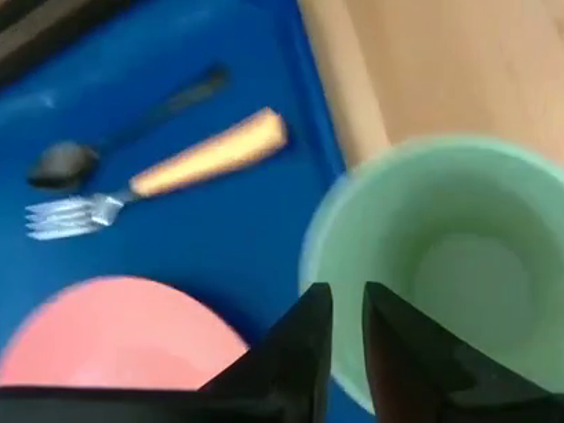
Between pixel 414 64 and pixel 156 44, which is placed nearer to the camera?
pixel 414 64

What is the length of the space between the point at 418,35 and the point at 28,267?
332 millimetres

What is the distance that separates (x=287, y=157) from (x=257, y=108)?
4.0 centimetres

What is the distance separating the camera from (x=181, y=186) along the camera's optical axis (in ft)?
0.984

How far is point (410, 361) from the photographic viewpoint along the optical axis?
68 mm

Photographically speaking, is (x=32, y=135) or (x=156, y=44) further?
(x=32, y=135)

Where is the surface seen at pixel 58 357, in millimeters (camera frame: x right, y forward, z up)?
(-153, 309, -100)

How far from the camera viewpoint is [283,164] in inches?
10.60

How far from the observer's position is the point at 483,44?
0.754 feet

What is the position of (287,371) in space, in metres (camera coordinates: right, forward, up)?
(0.001, 0.062, -0.022)

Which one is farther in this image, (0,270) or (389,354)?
(0,270)

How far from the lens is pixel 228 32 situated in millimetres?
300

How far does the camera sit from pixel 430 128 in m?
0.235

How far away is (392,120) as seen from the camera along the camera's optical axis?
246mm

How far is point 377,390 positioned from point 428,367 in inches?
1.10

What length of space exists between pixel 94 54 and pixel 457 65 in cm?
25.5

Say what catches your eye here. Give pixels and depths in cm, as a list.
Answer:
- pale green cup [465,270]: 21.1 cm

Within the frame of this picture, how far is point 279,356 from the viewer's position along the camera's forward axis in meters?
0.067
